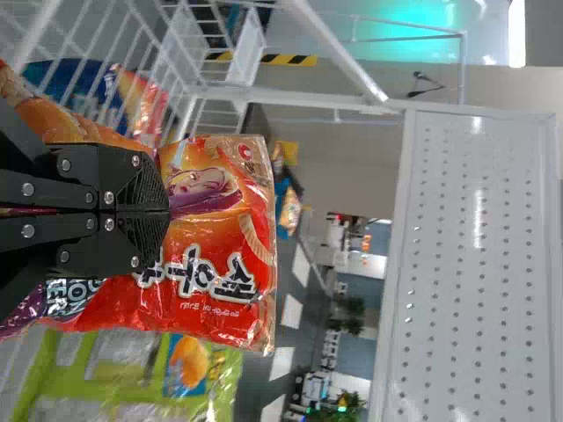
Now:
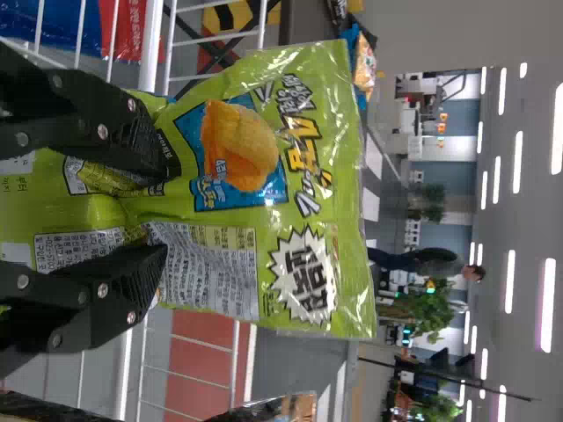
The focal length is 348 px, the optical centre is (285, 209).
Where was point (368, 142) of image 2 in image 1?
[297, 250]
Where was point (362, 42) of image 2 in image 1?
[290, 194]
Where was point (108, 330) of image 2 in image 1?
on the gripper
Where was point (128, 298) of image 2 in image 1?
on the gripper
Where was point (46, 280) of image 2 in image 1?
on the gripper
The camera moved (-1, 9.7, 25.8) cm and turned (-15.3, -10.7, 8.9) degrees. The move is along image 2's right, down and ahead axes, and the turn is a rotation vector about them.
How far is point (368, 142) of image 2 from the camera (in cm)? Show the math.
Same point in image 1: (297, 250)
Lens distortion: small
With the camera's turn undone = (297, 250) rotated by (15.3, 10.7, -8.9) degrees = (363, 149)
Parallax in y = 149 − 142 = 7 px, too small to triangulate
Depth ≈ 584.2 cm
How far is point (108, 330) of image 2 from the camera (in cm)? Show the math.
Same point in image 1: it moves with the camera, so can't triangulate
Depth ≈ 13.3 cm
